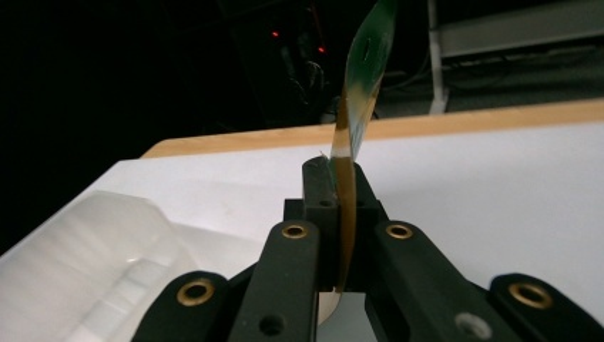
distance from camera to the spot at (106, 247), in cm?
Approx. 32.0 cm.
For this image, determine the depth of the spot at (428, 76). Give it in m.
Approx. 1.849 m.
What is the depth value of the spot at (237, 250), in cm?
Approx. 30.6 cm.
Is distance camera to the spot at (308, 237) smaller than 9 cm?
Yes.
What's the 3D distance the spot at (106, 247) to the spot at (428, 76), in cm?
Approx. 191.9 cm.
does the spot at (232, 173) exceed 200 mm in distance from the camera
Yes.
